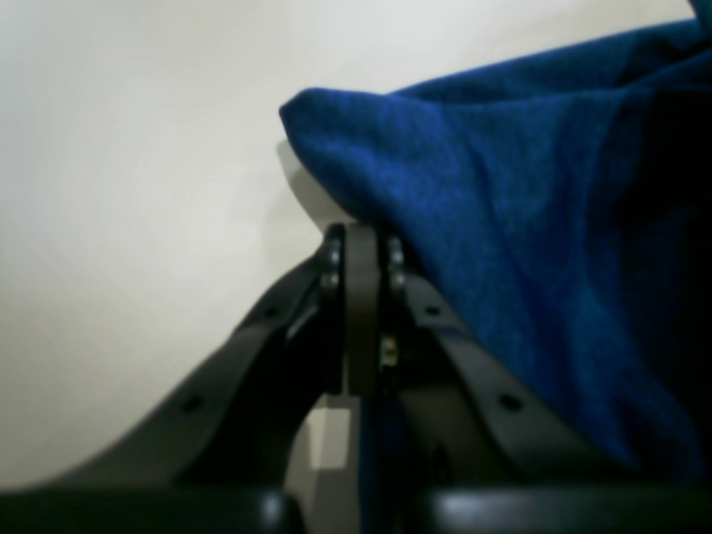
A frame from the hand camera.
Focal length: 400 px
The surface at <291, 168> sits 5.4 inches from the camera.
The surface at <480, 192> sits 4.9 inches from the camera.
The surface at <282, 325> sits 3.1 inches from the camera.
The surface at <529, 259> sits 4.8 inches from the camera.
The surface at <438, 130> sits 4.9 inches from the camera.
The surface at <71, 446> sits 4.8 inches from the camera.
